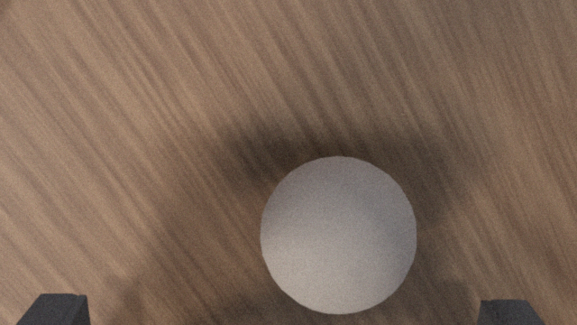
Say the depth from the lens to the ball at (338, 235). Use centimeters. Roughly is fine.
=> From the viewpoint of this photo, the ball at (338, 235) is 13 centimetres away.
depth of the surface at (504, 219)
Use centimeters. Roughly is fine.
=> The camera's distance to the surface at (504, 219) comes out to 17 centimetres.
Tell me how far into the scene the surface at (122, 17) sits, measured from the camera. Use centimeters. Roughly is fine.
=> The image puts the surface at (122, 17) at a depth of 14 centimetres.
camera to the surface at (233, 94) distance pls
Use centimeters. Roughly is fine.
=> In camera coordinates, the surface at (233, 94) has a depth of 15 centimetres.
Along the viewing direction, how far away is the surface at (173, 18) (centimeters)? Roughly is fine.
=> The distance between the lens and the surface at (173, 18) is 14 centimetres.
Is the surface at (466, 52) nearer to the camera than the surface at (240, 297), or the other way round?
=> Between the surface at (466, 52) and the surface at (240, 297), the nearer to the camera turns out to be the surface at (466, 52).
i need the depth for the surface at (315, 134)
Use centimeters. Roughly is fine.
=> Seen from the camera, the surface at (315, 134) lies at a depth of 16 centimetres.
